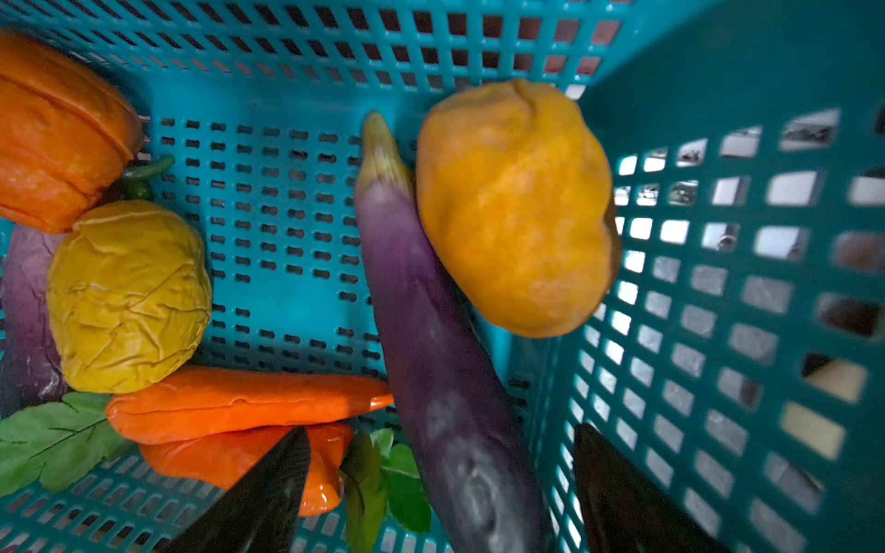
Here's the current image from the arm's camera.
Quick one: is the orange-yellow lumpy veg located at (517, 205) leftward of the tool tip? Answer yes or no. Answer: no
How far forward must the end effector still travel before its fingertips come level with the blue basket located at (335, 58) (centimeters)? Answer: 8.5 centimeters
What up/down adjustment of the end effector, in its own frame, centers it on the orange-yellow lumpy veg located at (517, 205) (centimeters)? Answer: up 6.1 centimeters
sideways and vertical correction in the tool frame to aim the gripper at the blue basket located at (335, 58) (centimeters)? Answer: left 3.9 centimeters, up 10.2 centimeters
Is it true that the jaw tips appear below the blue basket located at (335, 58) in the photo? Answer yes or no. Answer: yes
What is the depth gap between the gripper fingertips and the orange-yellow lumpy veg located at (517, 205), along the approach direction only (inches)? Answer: 1.2 inches
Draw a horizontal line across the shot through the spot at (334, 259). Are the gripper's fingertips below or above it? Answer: below
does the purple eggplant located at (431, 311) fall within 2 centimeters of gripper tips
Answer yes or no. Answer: no
